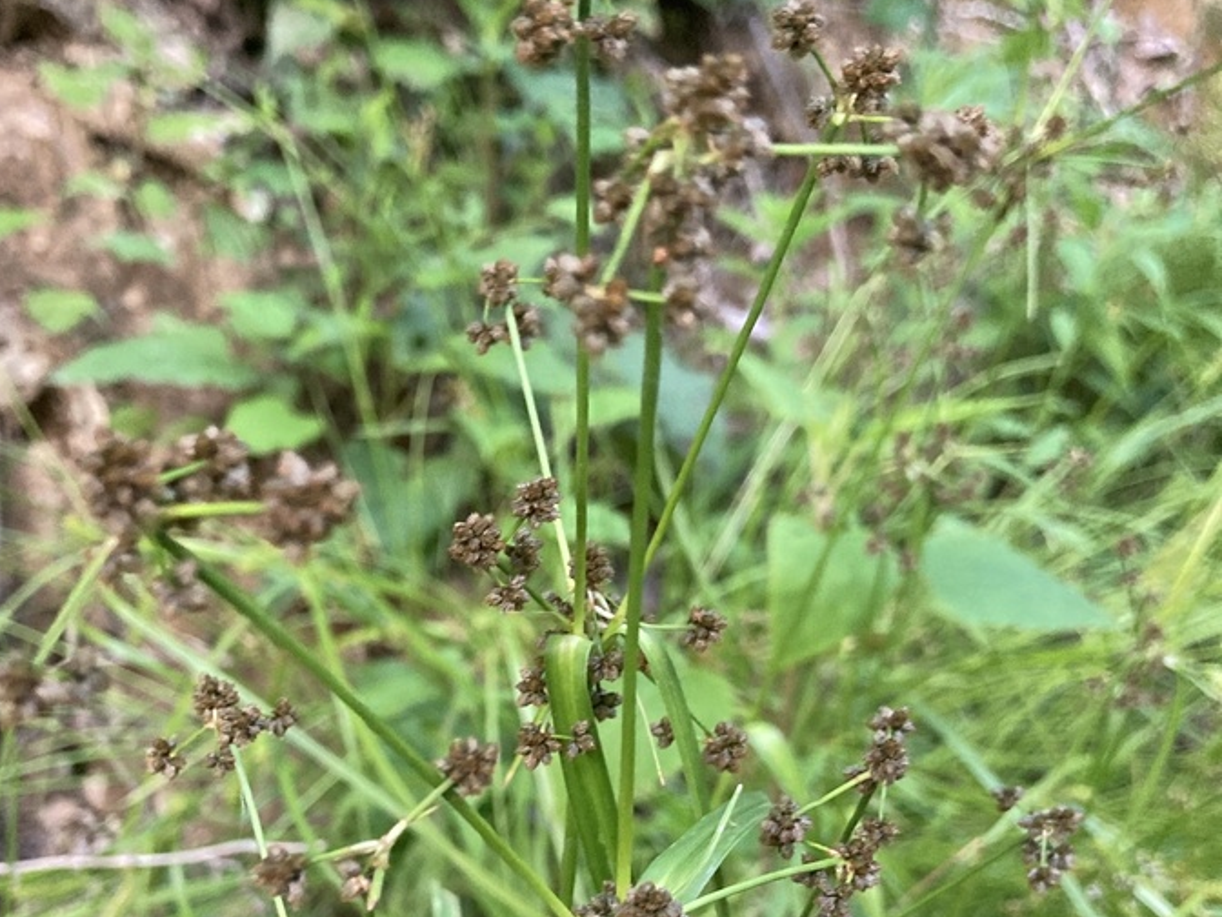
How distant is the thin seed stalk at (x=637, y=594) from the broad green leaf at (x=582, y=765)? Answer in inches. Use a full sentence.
Measured point to point, the broad green leaf at (x=582, y=765) and the thin seed stalk at (x=637, y=594) are 0.9 inches apart.

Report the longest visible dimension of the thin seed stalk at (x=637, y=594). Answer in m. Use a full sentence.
Measured end to end, the thin seed stalk at (x=637, y=594) is approximately 0.058 metres.

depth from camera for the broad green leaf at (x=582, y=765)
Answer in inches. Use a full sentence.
The distance between the lens and the broad green leaf at (x=582, y=765) is 5.4 inches.

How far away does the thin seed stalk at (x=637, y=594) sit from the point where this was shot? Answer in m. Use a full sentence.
The distance between the lens and the thin seed stalk at (x=637, y=594) is 0.124 metres.

